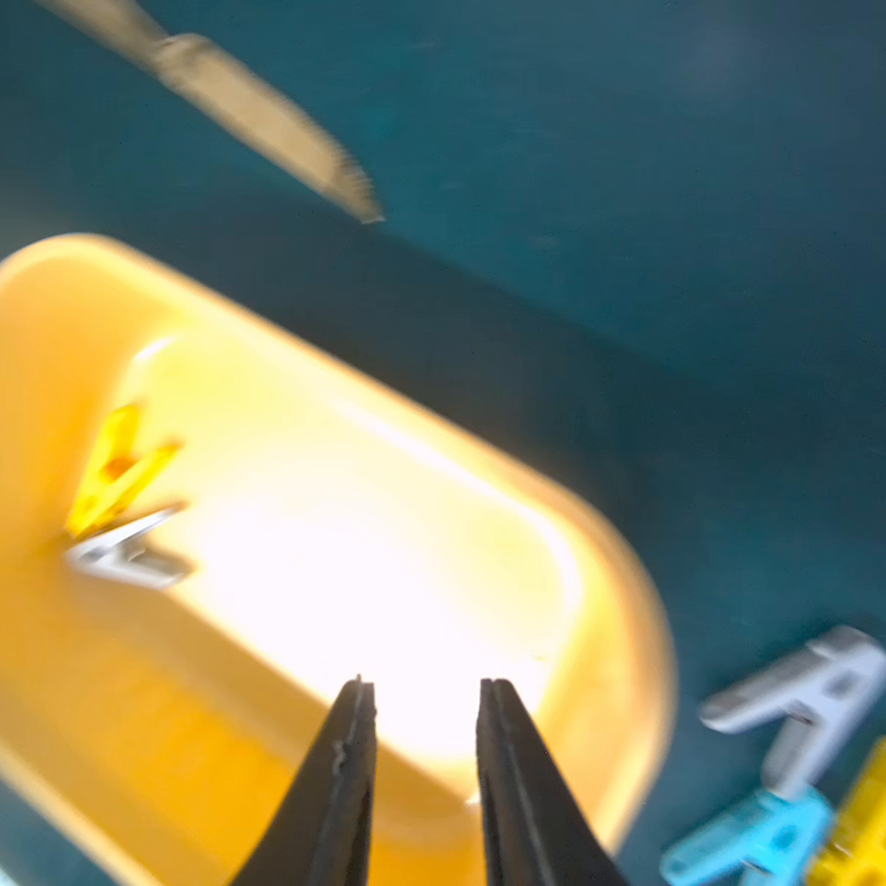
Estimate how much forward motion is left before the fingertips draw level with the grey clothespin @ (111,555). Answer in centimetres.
About 11.7 centimetres.
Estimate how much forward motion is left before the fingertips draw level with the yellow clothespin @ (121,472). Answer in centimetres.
About 13.4 centimetres.
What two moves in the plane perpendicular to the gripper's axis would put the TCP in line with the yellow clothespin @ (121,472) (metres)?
The gripper should go 0.134 metres to the left and 0.027 metres down.
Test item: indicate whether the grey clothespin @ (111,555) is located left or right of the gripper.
Hmm, left.
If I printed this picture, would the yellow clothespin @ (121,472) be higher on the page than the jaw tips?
Yes.
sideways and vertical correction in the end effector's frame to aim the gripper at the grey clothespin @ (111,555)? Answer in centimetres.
In the tool frame, pointing the fingers straight at the grey clothespin @ (111,555) calls for a shift of 13.7 centimetres to the left and 5.8 centimetres down.
